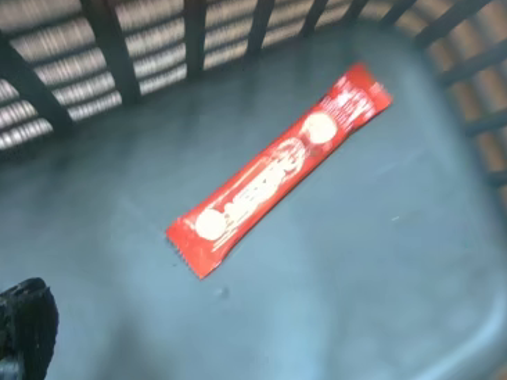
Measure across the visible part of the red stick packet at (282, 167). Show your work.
Actual size ≈ 15.3 cm
Opposite edges: (183, 255), (377, 83)
Size in pixels = √((377 - 183)² + (255 - 83)²) = 259 px
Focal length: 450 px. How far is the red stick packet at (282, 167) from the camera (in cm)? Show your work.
Depth = focal length · actual size / size in pixels = 450 · 15.3 / 259 = 26.6 cm
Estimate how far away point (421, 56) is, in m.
0.28
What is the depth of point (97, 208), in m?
0.24
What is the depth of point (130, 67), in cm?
20.4
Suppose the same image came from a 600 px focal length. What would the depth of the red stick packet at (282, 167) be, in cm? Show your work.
Depth = focal length · actual size / size in pixels = 600 · 15.3 / 259 = 35.4 cm
